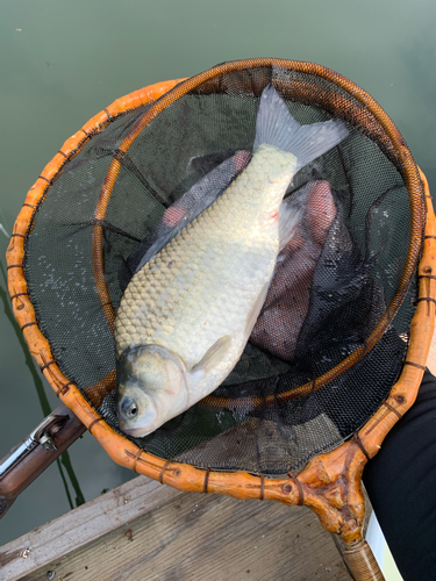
How far into the scene is the tail fin at pixel <293, 131>, counting from the camera?
Answer:
Approx. 40.8 cm.
I'm trying to tell which is farther from the camera, pixel <338, 479> or pixel <192, 329>.
Answer:
Pixel <192, 329>.
I'd like the distance from the camera to pixel <187, 164>.
Answer:
Approx. 48.9 cm.
Depth reading at pixel <228, 359>?
Answer:
Approx. 35.9 cm.
Measure how far the tail fin at pixel <293, 131> and pixel <192, 329> are from each other.
Answer:
Approx. 20.8 cm.
